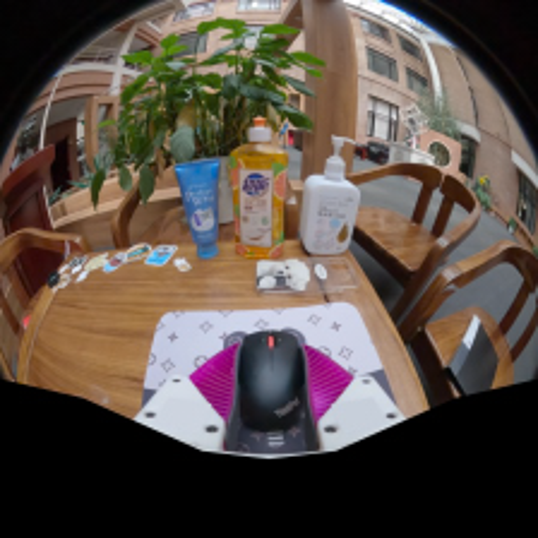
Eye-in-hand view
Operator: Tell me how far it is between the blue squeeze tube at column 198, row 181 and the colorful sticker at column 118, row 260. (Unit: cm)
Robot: 23.4 centimeters.
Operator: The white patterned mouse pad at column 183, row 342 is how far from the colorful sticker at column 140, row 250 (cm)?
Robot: 24.9 centimeters.
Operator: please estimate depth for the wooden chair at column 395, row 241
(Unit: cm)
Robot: 74.5 centimeters.
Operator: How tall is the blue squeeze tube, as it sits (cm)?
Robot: 15.2 centimeters.
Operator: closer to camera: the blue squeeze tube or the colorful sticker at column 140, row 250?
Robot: The blue squeeze tube.
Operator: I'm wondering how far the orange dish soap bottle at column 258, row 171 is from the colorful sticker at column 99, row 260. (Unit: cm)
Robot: 37.3 centimeters.
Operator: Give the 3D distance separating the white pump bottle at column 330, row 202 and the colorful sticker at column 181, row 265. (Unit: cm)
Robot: 25.8 centimeters.
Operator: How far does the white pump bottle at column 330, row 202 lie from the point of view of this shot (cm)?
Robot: 29.7 centimeters.
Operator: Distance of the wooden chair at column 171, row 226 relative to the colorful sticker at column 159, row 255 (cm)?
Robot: 60.3 centimeters.
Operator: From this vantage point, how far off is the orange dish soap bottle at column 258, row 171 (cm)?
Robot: 26.0 centimeters.
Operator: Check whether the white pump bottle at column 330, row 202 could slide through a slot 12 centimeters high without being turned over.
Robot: Nope.
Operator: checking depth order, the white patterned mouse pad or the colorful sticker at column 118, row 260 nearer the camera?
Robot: The white patterned mouse pad.
